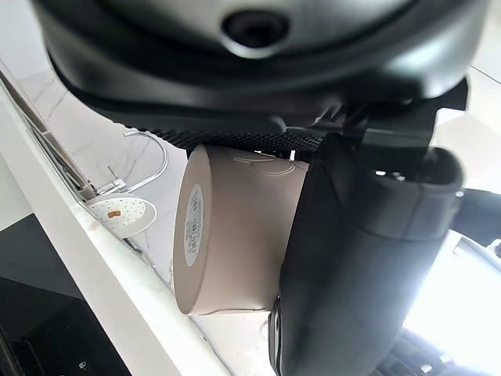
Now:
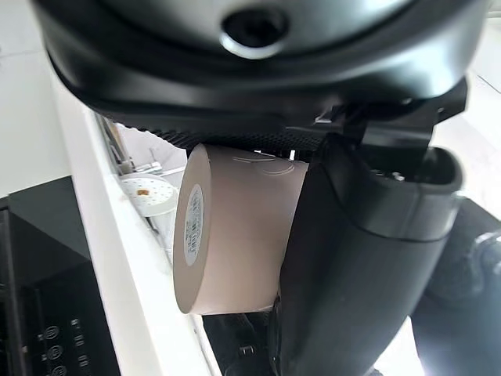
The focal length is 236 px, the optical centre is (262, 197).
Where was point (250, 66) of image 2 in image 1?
on the gripper
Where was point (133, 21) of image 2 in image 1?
on the gripper
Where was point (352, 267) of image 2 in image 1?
on the gripper
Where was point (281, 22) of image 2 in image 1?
on the gripper
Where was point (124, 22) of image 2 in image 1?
on the gripper
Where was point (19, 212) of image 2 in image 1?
out of view
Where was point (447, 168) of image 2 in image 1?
on the gripper
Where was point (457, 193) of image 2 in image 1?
on the gripper
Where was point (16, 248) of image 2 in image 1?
out of view
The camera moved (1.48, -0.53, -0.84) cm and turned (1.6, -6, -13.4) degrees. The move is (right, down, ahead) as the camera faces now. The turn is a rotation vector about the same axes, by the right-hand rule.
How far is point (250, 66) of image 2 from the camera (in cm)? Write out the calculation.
Same point in image 1: it moves with the camera, so can't triangulate
Depth ≈ 4.7 cm
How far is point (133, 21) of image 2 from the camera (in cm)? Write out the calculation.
Same point in image 1: it moves with the camera, so can't triangulate
Depth ≈ 4.1 cm
